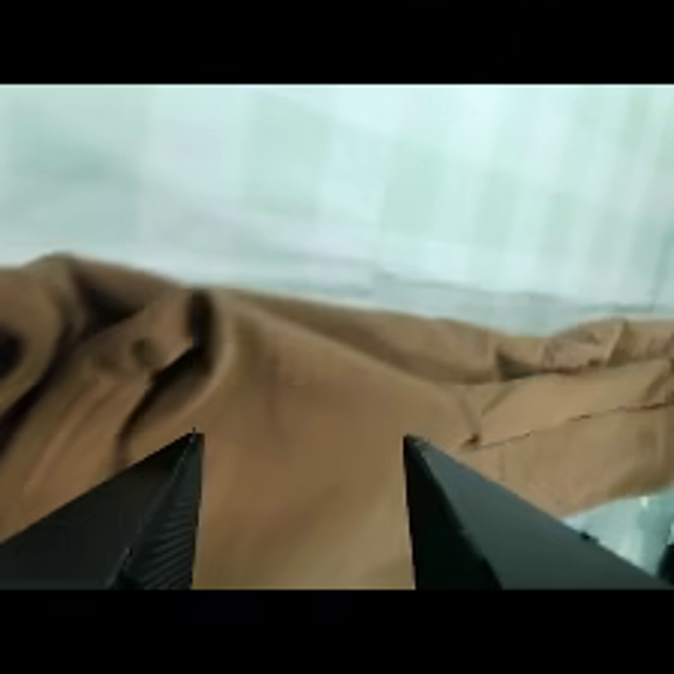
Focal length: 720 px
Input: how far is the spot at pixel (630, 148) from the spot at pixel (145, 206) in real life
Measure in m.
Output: Approximately 0.375 m
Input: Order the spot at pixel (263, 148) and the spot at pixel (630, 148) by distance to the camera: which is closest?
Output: The spot at pixel (263, 148)
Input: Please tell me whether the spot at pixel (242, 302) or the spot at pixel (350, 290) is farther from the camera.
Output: The spot at pixel (350, 290)
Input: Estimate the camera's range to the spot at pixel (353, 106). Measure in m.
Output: Approximately 0.273 m
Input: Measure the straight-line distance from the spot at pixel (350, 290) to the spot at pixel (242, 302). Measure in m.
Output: Approximately 0.062 m
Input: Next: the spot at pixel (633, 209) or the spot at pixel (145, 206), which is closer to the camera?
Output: The spot at pixel (145, 206)
